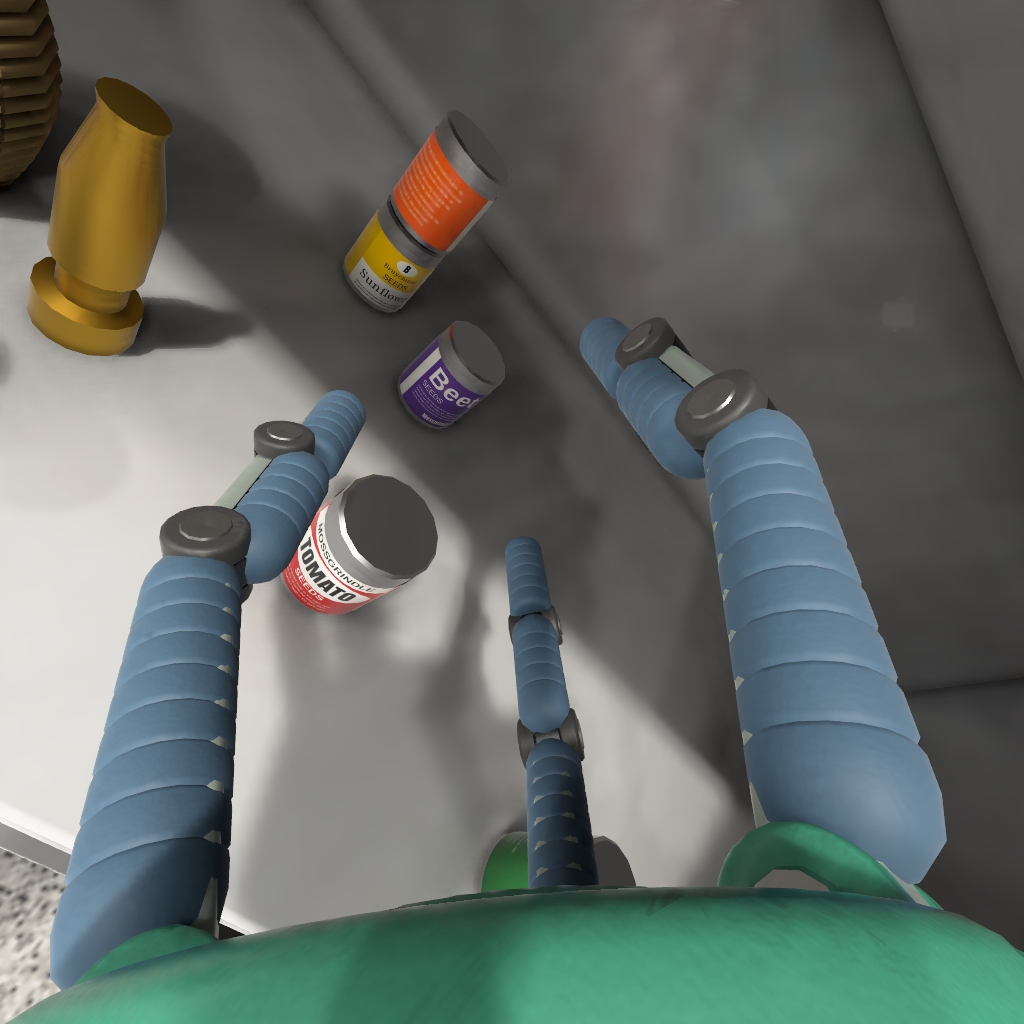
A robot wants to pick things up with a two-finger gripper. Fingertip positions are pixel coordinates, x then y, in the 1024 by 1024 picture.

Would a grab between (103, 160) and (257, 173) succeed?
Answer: No

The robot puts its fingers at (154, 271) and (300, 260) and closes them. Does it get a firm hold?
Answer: No

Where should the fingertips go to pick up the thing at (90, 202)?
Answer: [[5, 141], [202, 239]]

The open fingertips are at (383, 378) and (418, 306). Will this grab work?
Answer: No

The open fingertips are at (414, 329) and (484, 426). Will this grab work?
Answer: Yes

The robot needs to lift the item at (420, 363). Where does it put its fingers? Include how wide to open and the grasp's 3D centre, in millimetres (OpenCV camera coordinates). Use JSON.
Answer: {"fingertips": [[414, 336], [483, 418]], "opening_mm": 69, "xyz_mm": [-42, -90, 316]}

